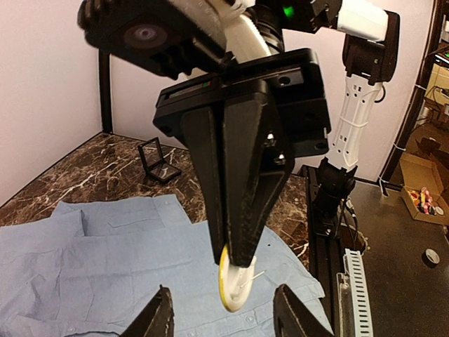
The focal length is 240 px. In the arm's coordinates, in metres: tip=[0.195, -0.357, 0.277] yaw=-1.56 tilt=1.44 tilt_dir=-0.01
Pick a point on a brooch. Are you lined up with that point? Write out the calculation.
Brooch: pixel (231, 286)
Spot straight below the gripper: (222, 304)
Gap right in the picture ≈ 0.004 m
Gap up in the picture ≈ 0.009 m
Picture right, in the arm's axes = (cos(yaw), sin(yaw)) = (cos(-1.56), sin(-1.56)) = (0.011, -1.000)
Picture up, in the arm's axes = (-sin(yaw), cos(yaw)) = (1.000, 0.011)
Move = gap right × picture right + gap up × picture up = 0.004 × (0.011, -1.000) + 0.009 × (1.000, 0.011) = (0.009, -0.004) m
Target = tip + move = (0.195, -0.357) + (0.009, -0.004) = (0.204, -0.361) m
Distance to move = √(0.009² + (-0.004)²) = 0.010 m
Lined up (within 0.02 m)? 0.010 < 0.02, so yes
